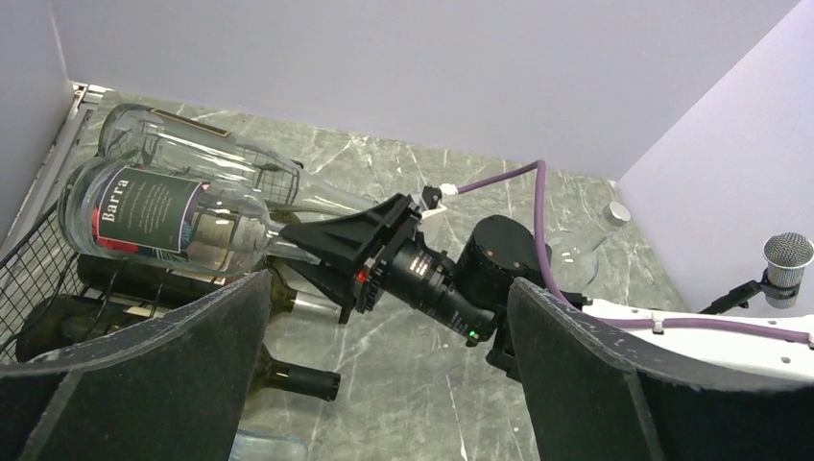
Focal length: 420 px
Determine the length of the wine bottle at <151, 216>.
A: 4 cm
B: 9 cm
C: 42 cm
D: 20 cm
D: 20 cm
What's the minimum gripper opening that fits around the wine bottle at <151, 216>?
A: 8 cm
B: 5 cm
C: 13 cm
A: 8 cm
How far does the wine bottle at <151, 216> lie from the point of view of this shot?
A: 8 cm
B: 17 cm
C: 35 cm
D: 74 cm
C: 35 cm
